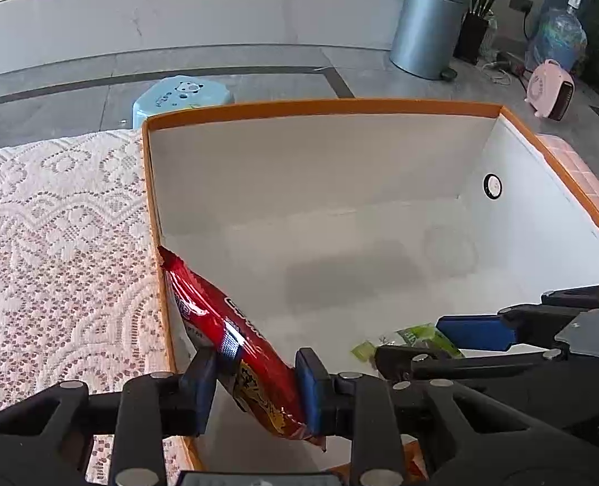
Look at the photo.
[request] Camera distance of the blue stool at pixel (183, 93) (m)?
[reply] about 0.93 meters
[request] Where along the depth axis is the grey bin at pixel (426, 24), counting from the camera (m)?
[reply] about 1.36 meters
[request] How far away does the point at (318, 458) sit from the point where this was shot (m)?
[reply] about 0.23 meters
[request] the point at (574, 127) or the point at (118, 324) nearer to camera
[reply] the point at (118, 324)
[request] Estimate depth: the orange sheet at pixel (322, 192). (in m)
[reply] I'd need a view that shows the orange sheet, and this one doesn't.
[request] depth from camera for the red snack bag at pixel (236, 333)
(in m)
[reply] about 0.13 meters
